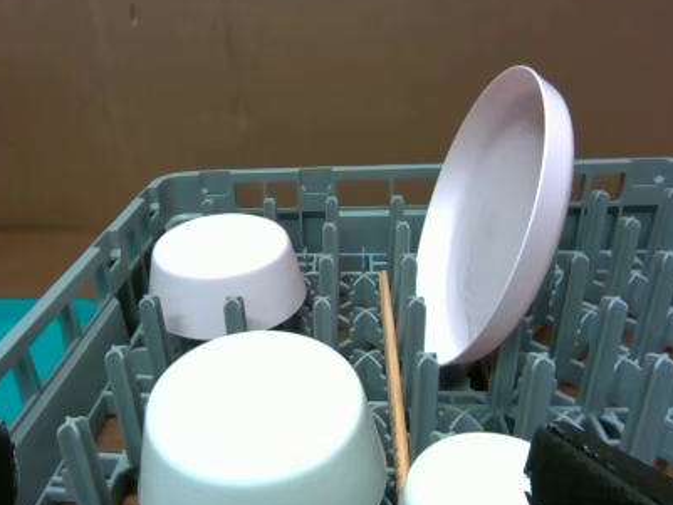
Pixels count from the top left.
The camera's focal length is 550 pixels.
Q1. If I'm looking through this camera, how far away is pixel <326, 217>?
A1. Approx. 51.0 cm.

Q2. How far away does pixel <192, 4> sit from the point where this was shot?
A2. Approx. 53.8 cm.

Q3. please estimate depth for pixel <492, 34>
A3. Approx. 54.2 cm.

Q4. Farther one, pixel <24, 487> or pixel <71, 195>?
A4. Pixel <71, 195>.

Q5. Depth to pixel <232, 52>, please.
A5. Approx. 55.9 cm.

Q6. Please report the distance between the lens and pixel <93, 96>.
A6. Approx. 58.4 cm.

